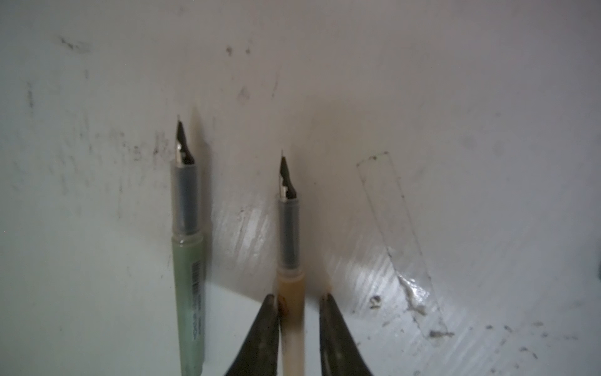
In the wrist cam view, is the tan pen @ column 291, row 274 up or down from where the gripper points, and by how much? -> 0.7 inches up
What is the two-direction offset between the gripper axis and the grey-green pen @ column 186, row 239? -> 1.8 inches to the left, 1.2 inches up
